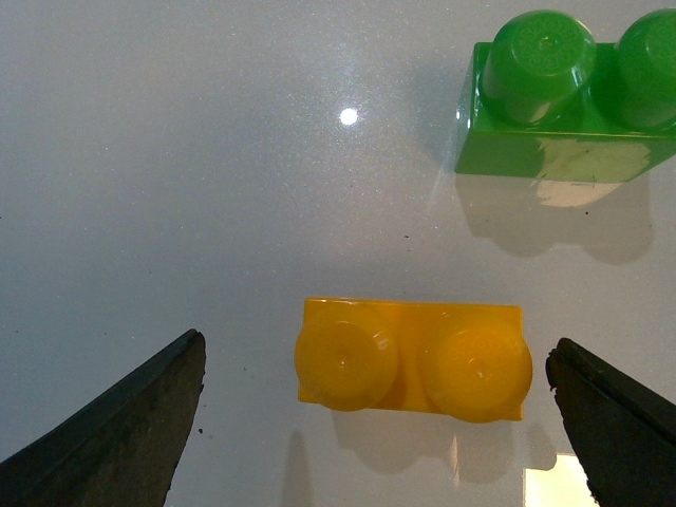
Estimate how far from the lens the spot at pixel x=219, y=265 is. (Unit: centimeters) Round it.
18 centimeters
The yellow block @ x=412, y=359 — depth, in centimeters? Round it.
11 centimeters
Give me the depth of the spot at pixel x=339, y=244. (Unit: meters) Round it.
0.17 meters
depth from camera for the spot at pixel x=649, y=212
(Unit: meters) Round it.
0.16 meters
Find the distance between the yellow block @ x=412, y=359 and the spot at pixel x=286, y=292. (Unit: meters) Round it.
0.07 meters
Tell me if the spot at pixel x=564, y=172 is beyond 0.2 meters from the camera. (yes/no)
no
